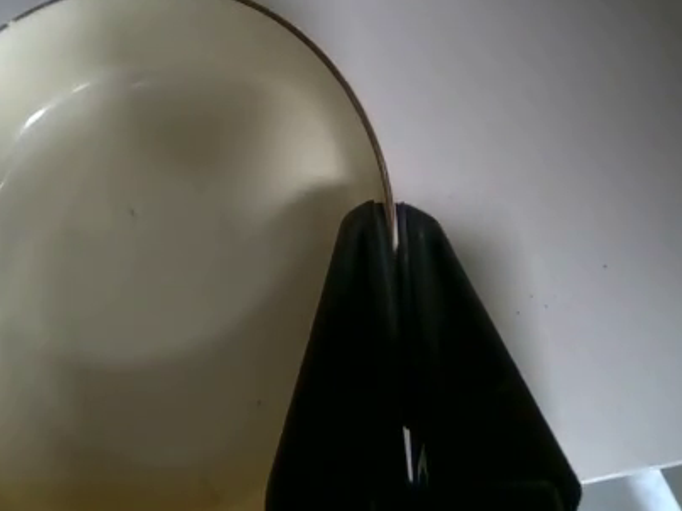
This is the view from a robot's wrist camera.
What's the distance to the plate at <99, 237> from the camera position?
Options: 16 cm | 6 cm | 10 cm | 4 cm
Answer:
16 cm
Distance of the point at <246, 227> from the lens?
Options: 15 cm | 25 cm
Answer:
15 cm
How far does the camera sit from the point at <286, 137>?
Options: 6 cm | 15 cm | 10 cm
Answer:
15 cm
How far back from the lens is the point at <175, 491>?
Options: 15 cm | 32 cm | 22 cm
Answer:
15 cm
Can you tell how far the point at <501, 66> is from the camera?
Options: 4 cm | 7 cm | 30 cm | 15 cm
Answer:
15 cm
